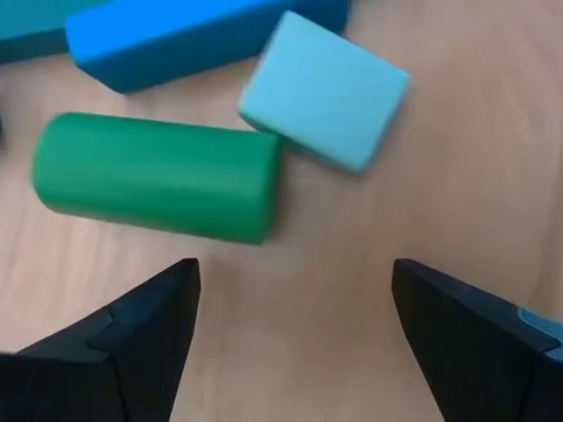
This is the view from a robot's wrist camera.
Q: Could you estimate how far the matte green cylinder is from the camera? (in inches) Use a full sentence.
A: The range from the camera to the matte green cylinder is 3.7 inches.
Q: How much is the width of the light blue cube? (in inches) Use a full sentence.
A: Side to side, the width of the light blue cube is about 1.5 inches.
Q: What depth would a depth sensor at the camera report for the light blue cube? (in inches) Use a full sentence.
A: The distance from the camera to the light blue cube is 3.8 inches.
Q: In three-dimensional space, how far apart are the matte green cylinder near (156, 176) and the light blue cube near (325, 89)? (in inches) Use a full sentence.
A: As the crow flies, the matte green cylinder to the light blue cube is 1.9 inches.
